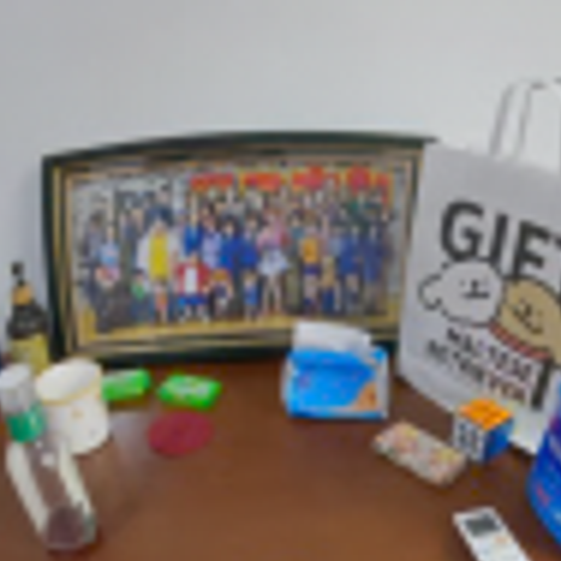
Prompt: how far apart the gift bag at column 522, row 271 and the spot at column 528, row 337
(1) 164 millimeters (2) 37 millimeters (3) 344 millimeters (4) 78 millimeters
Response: (4) 78 millimeters

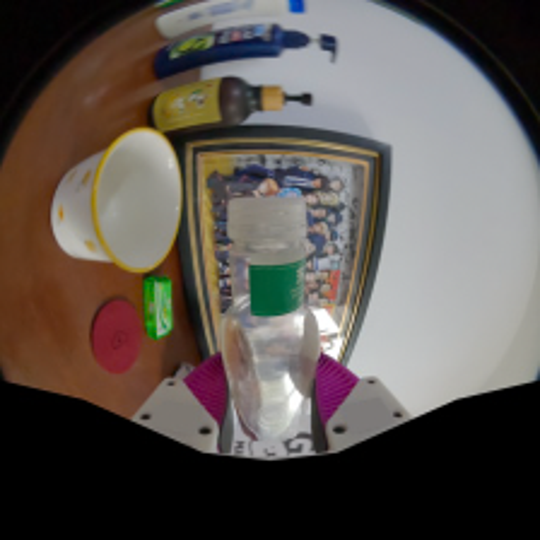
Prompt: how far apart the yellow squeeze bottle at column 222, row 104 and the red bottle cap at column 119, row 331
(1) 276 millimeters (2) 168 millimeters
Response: (1) 276 millimeters

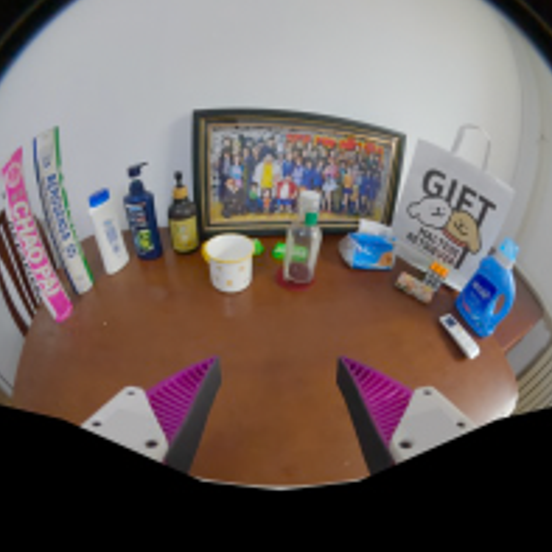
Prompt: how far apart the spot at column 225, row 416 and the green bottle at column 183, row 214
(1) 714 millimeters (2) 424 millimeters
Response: (2) 424 millimeters

